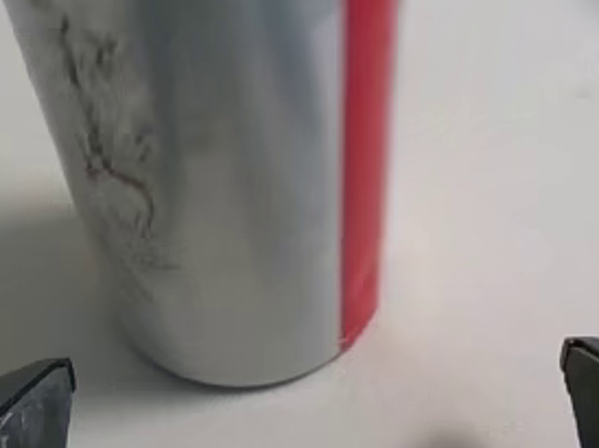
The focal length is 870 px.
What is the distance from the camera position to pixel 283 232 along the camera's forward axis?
0.126 metres

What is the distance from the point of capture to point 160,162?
114mm

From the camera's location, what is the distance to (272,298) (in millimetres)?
135

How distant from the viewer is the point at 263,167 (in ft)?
0.379

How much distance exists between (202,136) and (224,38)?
0.014 m

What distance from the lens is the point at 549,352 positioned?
15.1 cm

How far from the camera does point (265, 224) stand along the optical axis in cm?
12.3

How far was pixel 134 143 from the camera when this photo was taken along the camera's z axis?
0.112m

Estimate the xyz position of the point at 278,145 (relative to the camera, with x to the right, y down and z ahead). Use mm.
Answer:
(-3, -10, 115)

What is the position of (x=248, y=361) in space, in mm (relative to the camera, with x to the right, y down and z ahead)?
(-9, 23, 144)

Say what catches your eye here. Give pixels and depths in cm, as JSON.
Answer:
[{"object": "bottle", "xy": [217, 81], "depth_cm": 10.5}]

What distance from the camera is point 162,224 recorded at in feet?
0.401
